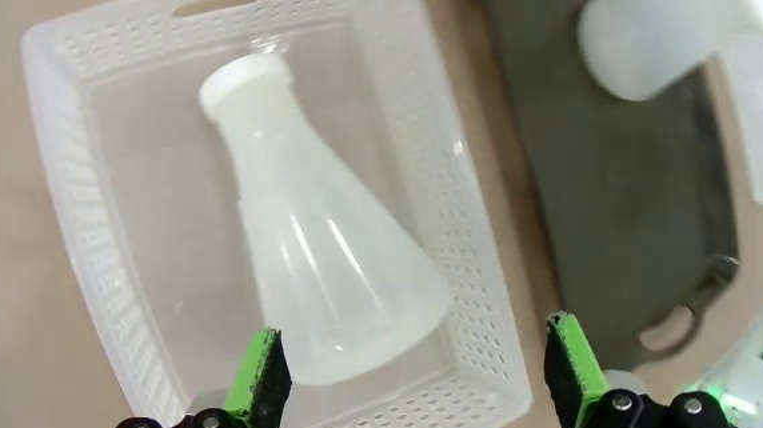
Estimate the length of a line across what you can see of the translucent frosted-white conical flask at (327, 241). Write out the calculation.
True span ~ 17.3 cm
Edge pixels: (241, 57), (384, 363)
Apparent span = sqrt((384 - 241)**2 + (363 - 57)**2) = 338 px
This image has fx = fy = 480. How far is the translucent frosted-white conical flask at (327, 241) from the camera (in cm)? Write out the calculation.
Distance from the camera = focal length * true span / apparent span = 480 * 17.3 / 338 = 24.6 cm
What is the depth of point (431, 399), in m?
0.313
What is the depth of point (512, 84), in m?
0.348
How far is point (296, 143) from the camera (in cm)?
24.3
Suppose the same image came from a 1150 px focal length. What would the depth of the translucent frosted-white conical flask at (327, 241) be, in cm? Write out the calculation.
Distance from the camera = focal length * true span / apparent span = 1150 * 17.3 / 338 = 58.9 cm
